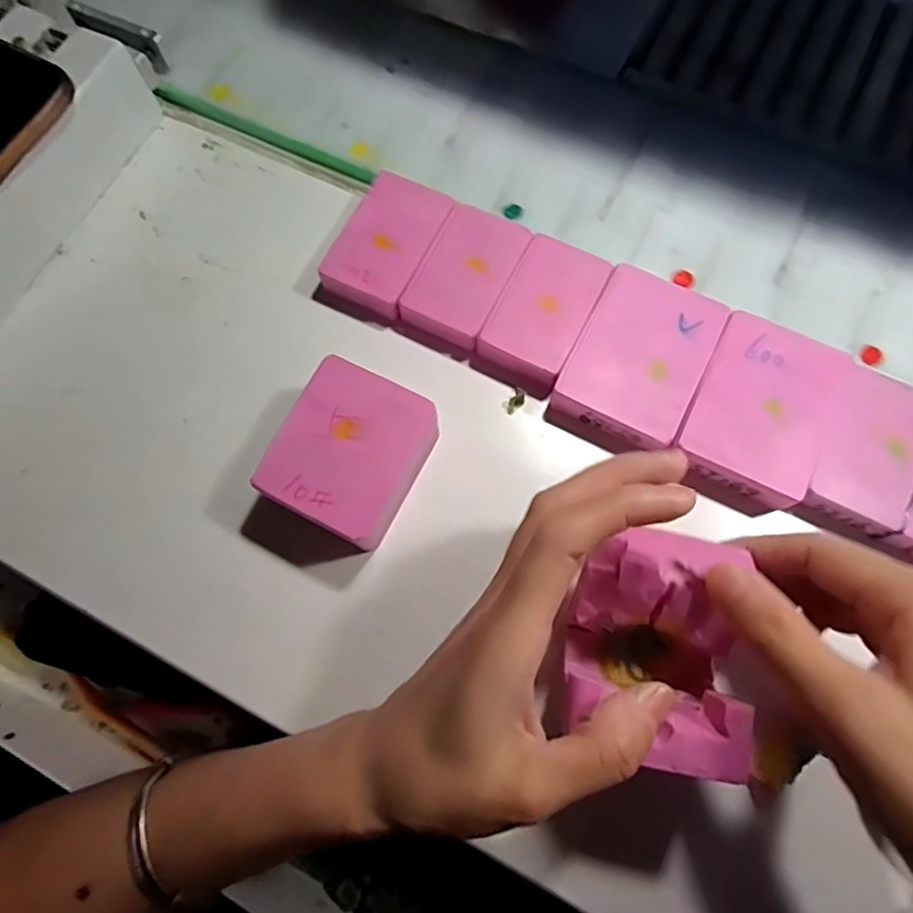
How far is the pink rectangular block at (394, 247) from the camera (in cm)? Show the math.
Edge pixels: (415, 182), (351, 305)
Actual size ≈ 7.2 cm
Size in the image = √((415 - 351)² + (305 - 182)²) = 139 px
Focal length ≈ 590 px
Distance = focal length · actual size / size in the image = 590 · 7.2 / 139 = 30.6 cm
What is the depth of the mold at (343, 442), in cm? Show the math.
Edge pixels: (387, 379), (308, 520)
Actual size ≈ 7.4 cm
Size in the image = √((387 - 308)² + (520 - 379)²) = 162 px
Distance = focal length · actual size / size in the image = 590 · 7.4 / 162 = 27.0 cm
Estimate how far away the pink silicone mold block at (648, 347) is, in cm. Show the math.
Edge pixels: (671, 283), (598, 446)
Actual size ≈ 8.5 cm
Size in the image = √((671 - 598)² + (446 - 283)²) = 179 px
Distance = focal length · actual size / size in the image = 590 · 8.5 / 179 = 28.0 cm
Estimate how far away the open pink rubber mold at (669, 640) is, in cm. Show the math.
Edge pixels: (658, 528), (658, 770)
Actual size ≈ 8.8 cm
Size in the image = 770 - 528 = 242 px
Distance = focal length · actual size / size in the image = 590 · 8.8 / 242 = 21.5 cm
